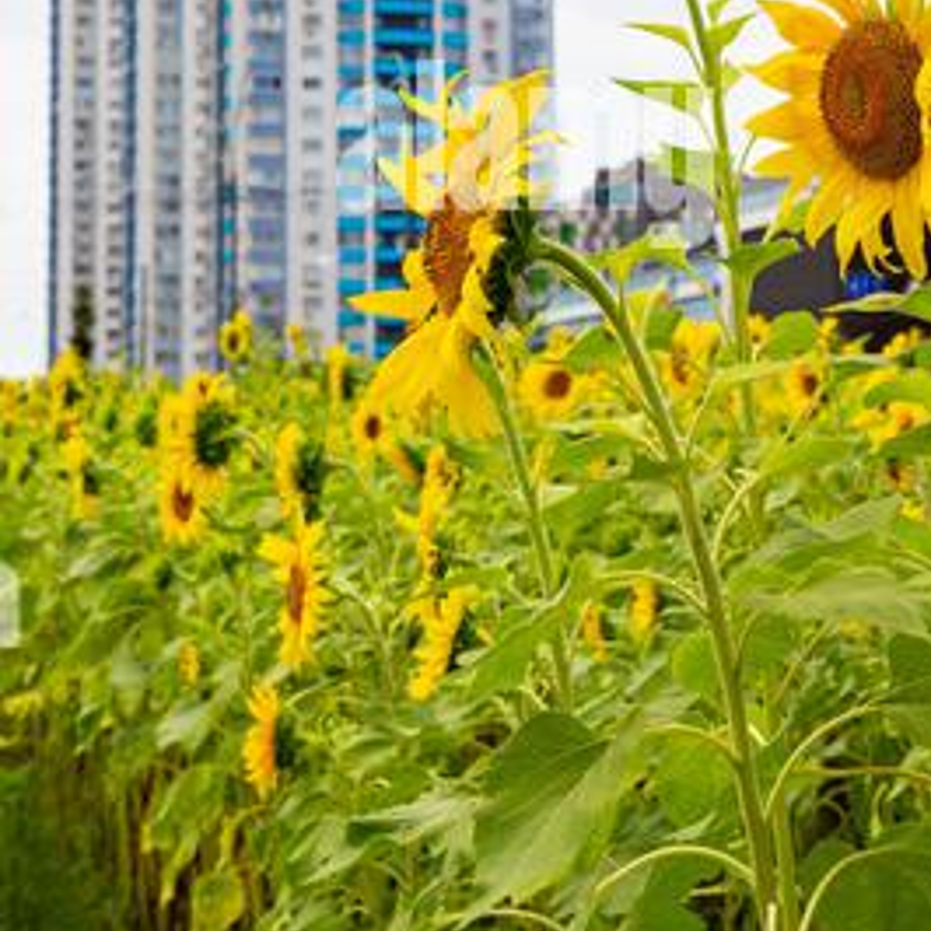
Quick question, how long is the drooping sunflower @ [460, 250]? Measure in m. Somewhere around 0.25 meters.
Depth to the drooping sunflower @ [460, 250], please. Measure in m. 2.34 meters, roughly.
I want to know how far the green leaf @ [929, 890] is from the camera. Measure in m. I'd say 2.23 meters.
